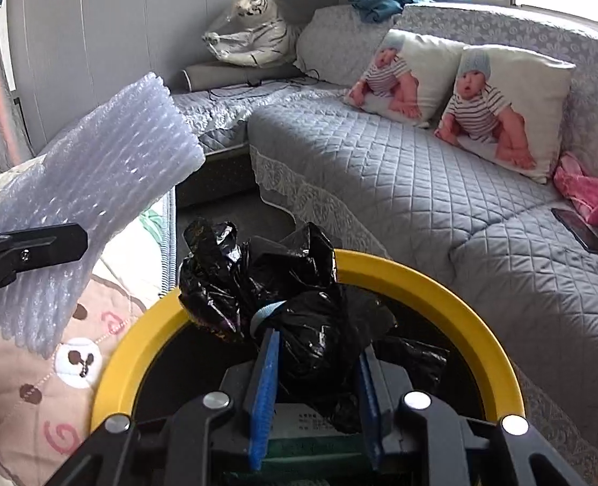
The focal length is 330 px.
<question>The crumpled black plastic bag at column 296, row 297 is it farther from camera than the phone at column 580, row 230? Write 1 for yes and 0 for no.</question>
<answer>0</answer>
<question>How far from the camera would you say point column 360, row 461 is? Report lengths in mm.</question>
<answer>234 mm</answer>
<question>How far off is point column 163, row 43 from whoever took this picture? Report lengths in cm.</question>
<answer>168.4 cm</answer>
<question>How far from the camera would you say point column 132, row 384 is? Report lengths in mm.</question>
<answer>191 mm</answer>
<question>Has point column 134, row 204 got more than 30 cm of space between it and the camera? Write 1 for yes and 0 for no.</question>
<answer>0</answer>
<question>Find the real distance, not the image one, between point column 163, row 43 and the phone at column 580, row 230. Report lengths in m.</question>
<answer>2.236 m</answer>
